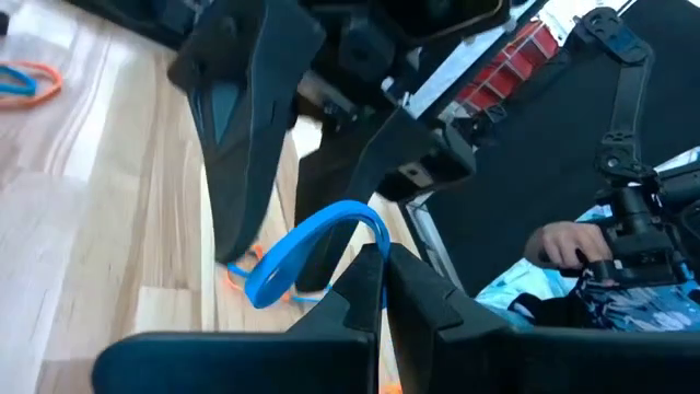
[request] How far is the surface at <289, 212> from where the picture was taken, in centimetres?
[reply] About 40.4 cm.
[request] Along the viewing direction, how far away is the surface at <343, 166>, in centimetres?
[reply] About 14.0 cm.
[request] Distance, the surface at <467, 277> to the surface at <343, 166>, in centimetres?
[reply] About 215.4 cm.
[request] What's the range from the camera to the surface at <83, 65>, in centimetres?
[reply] About 35.3 cm.
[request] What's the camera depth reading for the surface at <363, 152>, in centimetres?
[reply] About 13.7 cm.
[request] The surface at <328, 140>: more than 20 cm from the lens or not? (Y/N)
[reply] N.
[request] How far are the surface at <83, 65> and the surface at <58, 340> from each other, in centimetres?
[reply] About 28.1 cm.
